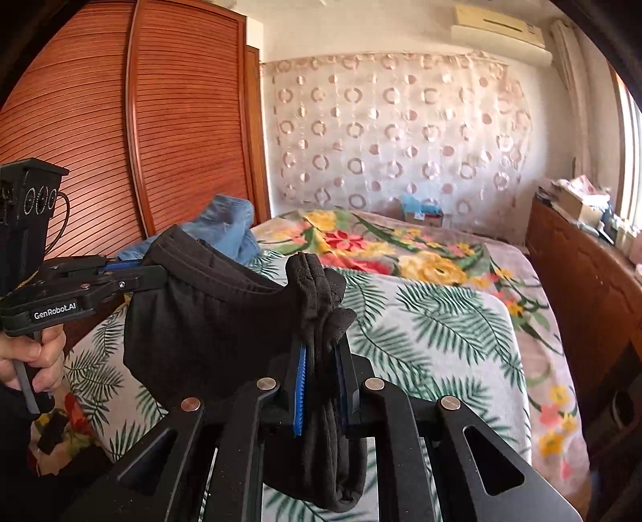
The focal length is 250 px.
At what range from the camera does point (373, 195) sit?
6.544 feet

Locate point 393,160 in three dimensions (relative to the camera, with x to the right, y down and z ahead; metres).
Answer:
(0.592, -0.950, 1.791)

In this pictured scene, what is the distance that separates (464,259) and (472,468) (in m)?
1.213

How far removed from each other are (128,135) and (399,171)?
183.6 cm

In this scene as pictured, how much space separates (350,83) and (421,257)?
1.557m

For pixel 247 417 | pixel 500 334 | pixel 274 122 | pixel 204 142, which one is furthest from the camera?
pixel 274 122

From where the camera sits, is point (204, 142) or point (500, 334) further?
point (204, 142)

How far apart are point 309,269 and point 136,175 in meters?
0.915

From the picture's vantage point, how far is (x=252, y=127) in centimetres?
119.6

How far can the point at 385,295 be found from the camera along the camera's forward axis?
409mm

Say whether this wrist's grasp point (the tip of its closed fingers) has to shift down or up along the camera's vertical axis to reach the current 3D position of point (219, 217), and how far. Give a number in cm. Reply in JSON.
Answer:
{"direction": "up", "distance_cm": 16.9}

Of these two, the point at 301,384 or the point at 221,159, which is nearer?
the point at 301,384

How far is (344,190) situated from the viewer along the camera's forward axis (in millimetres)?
2070

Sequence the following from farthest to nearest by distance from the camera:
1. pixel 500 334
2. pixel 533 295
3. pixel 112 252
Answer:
pixel 533 295, pixel 112 252, pixel 500 334

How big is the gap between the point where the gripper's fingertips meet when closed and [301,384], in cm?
5.1

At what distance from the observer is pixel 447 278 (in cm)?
93.1

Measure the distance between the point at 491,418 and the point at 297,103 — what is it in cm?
235.2

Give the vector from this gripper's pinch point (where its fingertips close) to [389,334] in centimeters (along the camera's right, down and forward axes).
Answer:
(9.5, 3.9, 20.4)

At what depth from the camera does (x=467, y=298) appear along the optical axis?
0.381m

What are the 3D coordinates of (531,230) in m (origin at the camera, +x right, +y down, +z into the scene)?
(1.683, -0.392, 1.458)

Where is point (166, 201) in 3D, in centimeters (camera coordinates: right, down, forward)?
(-60.1, -30.6, 82.9)

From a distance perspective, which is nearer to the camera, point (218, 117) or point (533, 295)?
point (533, 295)

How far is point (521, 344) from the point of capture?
0.584m

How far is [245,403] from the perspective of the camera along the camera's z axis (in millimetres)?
66

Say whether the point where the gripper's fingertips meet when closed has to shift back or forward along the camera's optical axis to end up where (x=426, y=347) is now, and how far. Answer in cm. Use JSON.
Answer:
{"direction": "forward", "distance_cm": 17.7}

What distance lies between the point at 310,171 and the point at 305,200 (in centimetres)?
27.9

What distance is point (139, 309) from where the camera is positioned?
0.145 m
